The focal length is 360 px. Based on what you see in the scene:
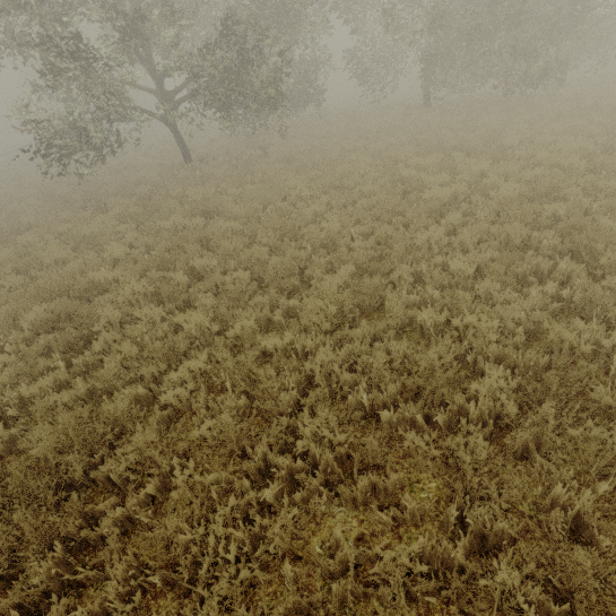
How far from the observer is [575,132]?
1156 cm

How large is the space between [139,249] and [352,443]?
763 cm

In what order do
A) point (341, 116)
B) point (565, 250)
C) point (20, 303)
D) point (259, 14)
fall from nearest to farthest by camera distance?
point (565, 250) → point (20, 303) → point (259, 14) → point (341, 116)

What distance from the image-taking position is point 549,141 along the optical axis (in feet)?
37.3

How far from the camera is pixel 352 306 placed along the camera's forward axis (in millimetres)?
5610

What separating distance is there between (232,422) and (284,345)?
1.44 m

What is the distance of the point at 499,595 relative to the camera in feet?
8.23

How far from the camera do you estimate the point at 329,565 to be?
3018 millimetres

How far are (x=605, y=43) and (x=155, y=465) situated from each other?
29066 millimetres

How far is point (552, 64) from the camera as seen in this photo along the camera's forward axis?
629 inches

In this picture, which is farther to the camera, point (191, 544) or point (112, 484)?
point (112, 484)

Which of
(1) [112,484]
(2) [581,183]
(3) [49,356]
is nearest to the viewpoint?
(1) [112,484]

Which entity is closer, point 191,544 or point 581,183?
point 191,544

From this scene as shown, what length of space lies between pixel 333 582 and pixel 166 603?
1394 millimetres

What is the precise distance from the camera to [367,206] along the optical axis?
9529mm

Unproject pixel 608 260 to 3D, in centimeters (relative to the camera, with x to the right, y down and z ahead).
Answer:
(440, -69, 512)

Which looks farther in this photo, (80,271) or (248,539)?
(80,271)

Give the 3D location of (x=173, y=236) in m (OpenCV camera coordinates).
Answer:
(-3.39, -1.81, 9.34)

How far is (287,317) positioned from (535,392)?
12.3 feet

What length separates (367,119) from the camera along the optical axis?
71.0 feet

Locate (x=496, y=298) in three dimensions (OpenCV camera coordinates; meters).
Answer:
(2.74, -0.13, 5.13)

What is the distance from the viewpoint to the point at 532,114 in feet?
50.4

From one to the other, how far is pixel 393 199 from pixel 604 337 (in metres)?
5.44
